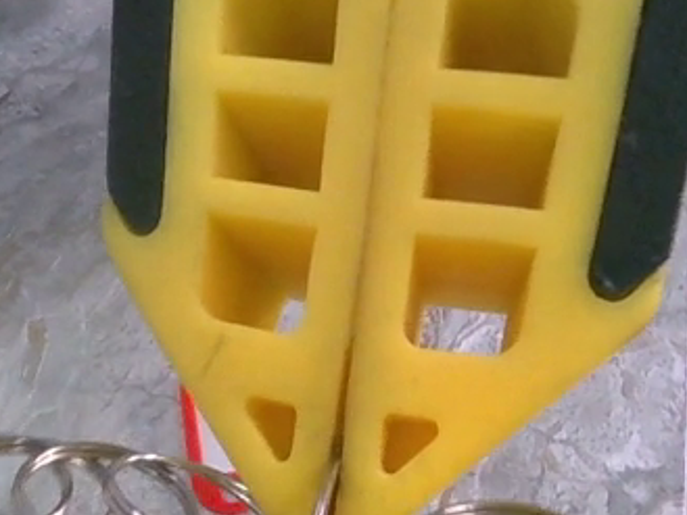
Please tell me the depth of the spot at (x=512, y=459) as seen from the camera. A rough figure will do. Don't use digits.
Twenty-four centimetres.

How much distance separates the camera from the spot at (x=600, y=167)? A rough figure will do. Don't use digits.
Seven centimetres.

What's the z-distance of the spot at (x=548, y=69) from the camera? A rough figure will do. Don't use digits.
Eight centimetres.

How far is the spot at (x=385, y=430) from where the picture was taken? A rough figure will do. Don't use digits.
Eight centimetres.

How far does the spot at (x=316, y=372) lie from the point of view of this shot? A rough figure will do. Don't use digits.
Seven centimetres.

